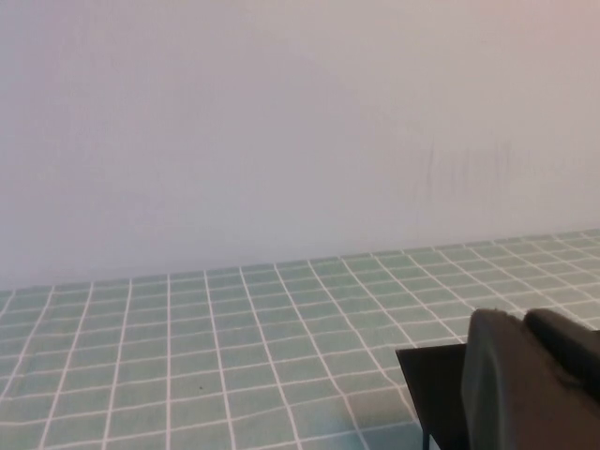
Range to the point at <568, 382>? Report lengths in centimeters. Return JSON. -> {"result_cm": 8.4}
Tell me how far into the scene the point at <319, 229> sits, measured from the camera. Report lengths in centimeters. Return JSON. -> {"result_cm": 81.7}
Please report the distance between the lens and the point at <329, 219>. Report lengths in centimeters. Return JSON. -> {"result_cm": 81.5}
